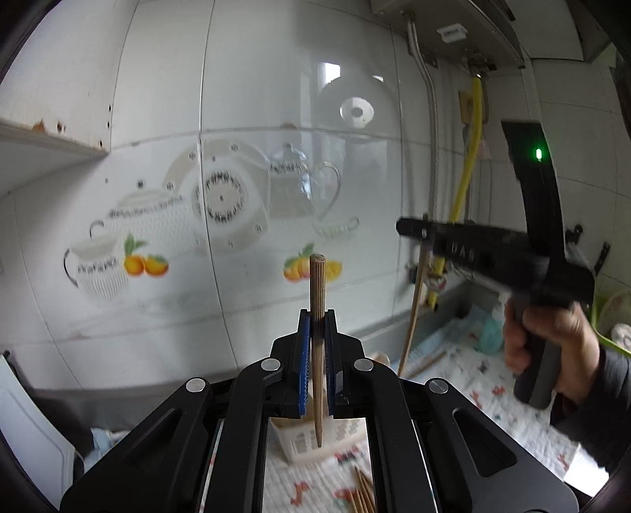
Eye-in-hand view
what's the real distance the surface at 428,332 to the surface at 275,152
Somewhere around 53.9 centimeters.
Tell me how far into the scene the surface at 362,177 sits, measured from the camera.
Somewhere near 37.0 centimeters.
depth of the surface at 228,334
Approximately 33.9 centimeters.
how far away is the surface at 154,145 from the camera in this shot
The depth is 22.3 centimeters.
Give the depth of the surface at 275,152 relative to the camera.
Roughly 29.9 centimeters.
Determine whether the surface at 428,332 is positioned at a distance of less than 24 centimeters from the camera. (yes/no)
no
